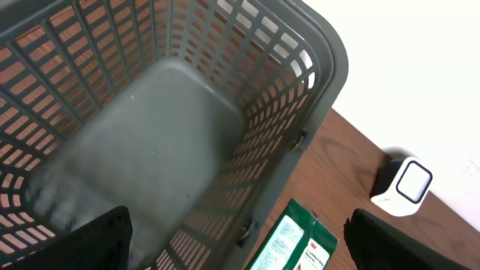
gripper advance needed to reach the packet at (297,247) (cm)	26.4
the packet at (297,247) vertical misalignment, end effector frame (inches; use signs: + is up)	-13.4
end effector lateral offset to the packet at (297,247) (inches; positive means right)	+4.4
